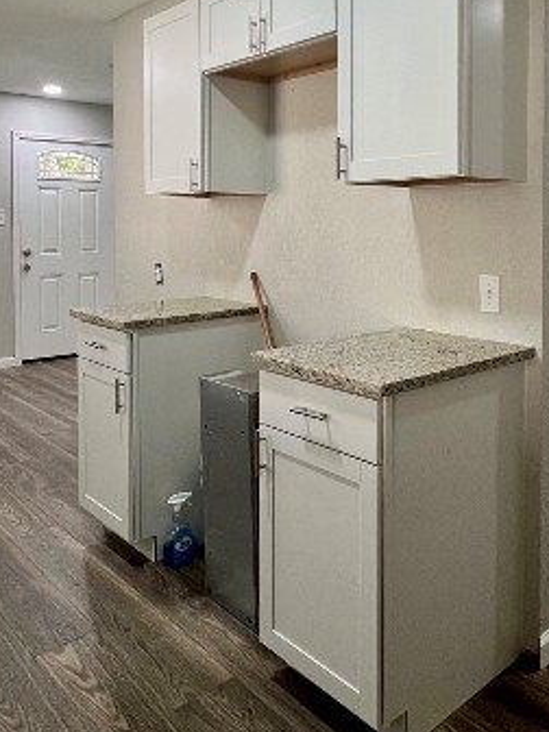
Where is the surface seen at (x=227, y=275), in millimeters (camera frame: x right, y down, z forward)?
(-222, -482, 3337)

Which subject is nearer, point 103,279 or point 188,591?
point 188,591

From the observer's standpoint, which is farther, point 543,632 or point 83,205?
point 83,205

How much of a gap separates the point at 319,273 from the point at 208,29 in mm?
1132

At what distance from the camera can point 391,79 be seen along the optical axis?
1.84 metres

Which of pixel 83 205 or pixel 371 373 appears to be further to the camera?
pixel 83 205

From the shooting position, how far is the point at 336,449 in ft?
5.84

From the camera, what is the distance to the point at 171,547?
2.83 meters

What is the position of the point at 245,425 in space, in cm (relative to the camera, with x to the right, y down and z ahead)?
(-8, 17, 228)

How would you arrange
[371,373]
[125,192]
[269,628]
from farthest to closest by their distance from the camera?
[125,192], [269,628], [371,373]

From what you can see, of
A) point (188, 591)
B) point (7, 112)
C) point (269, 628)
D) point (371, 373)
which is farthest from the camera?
point (7, 112)

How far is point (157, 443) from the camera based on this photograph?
9.13 ft

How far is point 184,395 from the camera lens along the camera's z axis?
2.82 m

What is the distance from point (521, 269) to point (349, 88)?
2.57 ft

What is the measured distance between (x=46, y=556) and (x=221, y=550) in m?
0.87

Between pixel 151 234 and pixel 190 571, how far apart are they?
193 cm

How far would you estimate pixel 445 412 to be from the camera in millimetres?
1788

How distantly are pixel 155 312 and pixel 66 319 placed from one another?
425 centimetres

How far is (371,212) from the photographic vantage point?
2.45 metres

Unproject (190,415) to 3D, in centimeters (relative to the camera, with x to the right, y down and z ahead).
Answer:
(-33, 17, 286)

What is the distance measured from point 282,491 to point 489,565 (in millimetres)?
638

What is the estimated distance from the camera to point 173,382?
9.12 ft

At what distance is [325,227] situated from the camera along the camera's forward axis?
8.86 feet
